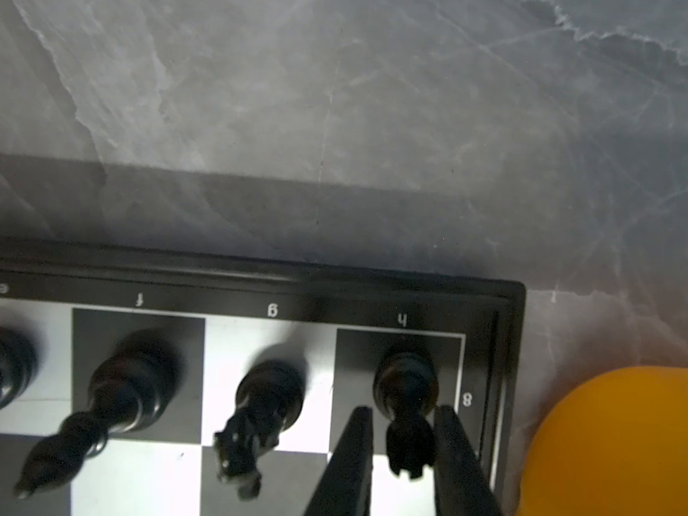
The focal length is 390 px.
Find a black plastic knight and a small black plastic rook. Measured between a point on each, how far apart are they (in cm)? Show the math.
Black plastic knight: at (262, 408), depth ≈ 9.4 cm
Small black plastic rook: at (406, 384), depth ≈ 10.1 cm
Gap in the image plane ≈ 3.5 cm
Depth gap = 10.1 - 9.4 = 0.7 cm
Distance = sqrt(gap in the image plane^2 + depth gap^2) = sqrt(3.5^2 + 0.7^2) = 3.6 cm
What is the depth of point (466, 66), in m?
0.122
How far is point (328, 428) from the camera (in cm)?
11.1
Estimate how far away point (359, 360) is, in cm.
10.9
